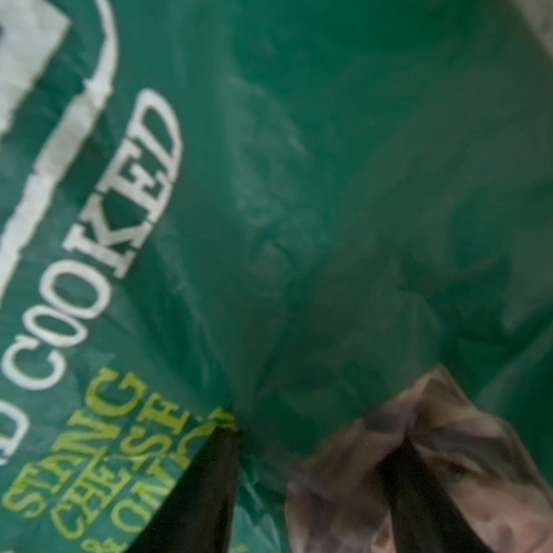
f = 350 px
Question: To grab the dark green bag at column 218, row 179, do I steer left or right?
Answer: Pretty sure it's left.

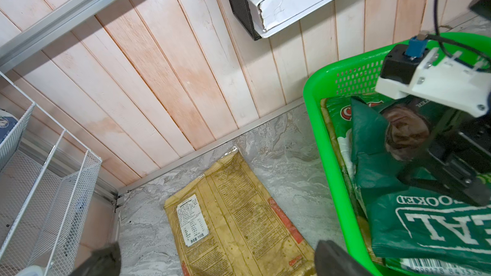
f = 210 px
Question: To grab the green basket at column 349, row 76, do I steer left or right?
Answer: Pretty sure it's right.

